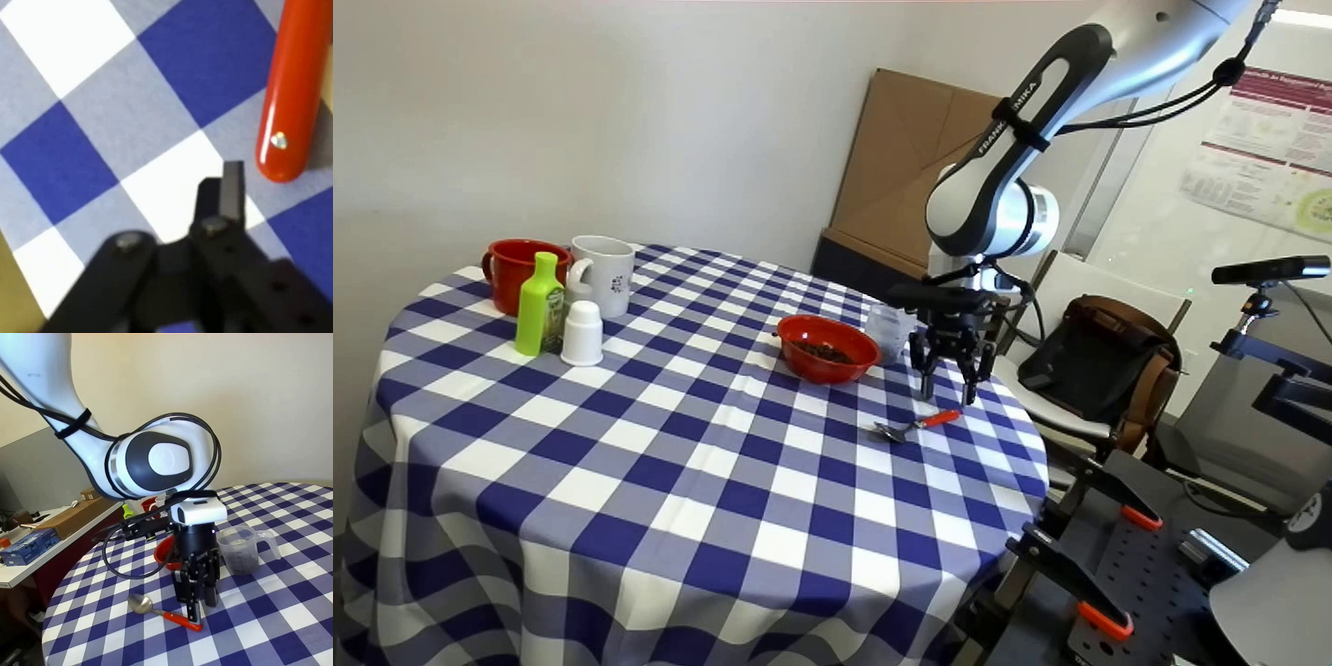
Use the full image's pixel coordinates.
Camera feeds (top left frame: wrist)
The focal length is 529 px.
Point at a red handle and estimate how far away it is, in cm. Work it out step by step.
Location: (301, 37)
Edges: (277, 38), (328, 47)
Size in the image = √((328 − 277)² + (47 − 38)²) = 52 px
True size ≈ 1.6 cm
Depth = focal length × true size / size in the image = 529 × 1.6 / 52 = 16.3 cm
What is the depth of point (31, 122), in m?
0.22
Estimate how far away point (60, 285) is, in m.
0.25
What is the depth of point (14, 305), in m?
1.50
